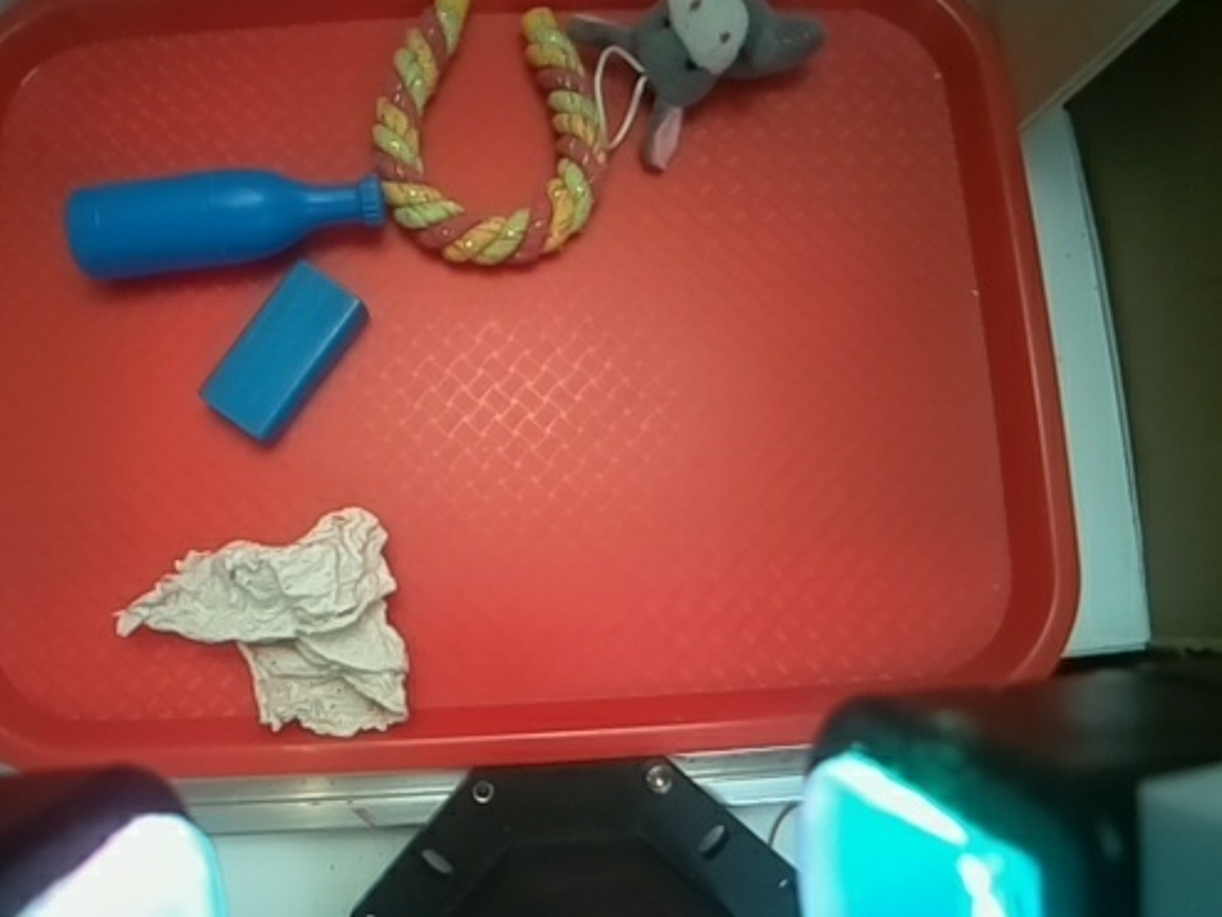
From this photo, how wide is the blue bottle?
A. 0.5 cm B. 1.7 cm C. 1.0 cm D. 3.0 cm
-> D
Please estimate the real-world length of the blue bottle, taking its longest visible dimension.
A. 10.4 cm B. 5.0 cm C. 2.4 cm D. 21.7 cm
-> A
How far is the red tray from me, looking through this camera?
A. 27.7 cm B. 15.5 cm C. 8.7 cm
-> A
